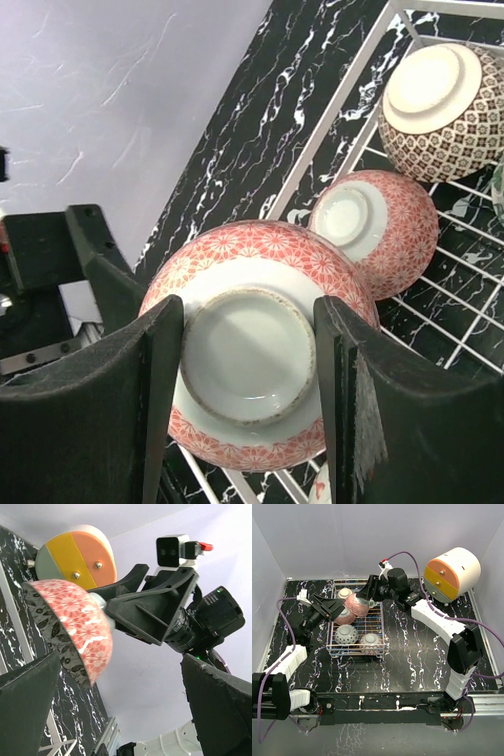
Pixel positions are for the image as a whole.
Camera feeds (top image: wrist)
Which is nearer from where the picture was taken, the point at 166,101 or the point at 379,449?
the point at 379,449

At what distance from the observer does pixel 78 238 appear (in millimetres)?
272

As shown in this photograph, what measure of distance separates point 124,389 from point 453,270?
0.337 m

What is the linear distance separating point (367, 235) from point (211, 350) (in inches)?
7.78

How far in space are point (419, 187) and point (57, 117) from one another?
0.480 meters

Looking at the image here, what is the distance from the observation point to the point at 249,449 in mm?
157

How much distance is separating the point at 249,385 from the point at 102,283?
0.148 m

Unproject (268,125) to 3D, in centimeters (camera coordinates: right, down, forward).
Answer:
(2.4, -17.1, 55.8)

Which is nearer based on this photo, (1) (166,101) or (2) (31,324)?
(2) (31,324)

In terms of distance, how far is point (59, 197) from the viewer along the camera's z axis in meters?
0.621

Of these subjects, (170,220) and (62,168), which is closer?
(62,168)

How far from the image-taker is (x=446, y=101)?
0.287m

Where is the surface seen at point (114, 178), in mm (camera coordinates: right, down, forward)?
(-213, -114, 651)

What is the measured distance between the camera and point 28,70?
1.720 ft

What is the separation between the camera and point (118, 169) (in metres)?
0.648

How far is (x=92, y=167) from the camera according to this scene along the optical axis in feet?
2.047

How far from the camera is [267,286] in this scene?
5.95 inches
